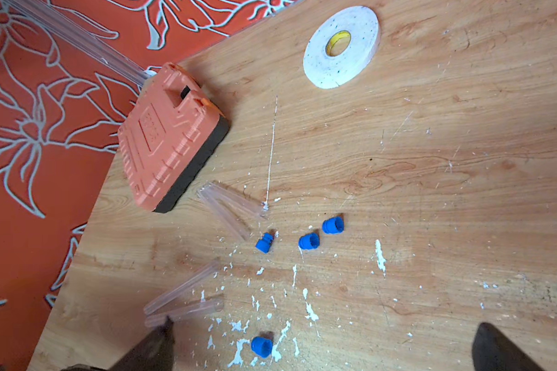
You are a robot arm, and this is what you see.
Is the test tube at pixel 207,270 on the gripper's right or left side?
left
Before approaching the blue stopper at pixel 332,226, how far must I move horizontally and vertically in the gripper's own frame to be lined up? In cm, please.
right: 0.6 cm and down: 11.0 cm
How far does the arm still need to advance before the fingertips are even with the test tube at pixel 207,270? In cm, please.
25.3 cm
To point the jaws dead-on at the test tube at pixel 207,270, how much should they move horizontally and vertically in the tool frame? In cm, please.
left: 16.3 cm and down: 22.0 cm
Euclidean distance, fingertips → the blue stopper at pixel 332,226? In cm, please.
22.9 cm
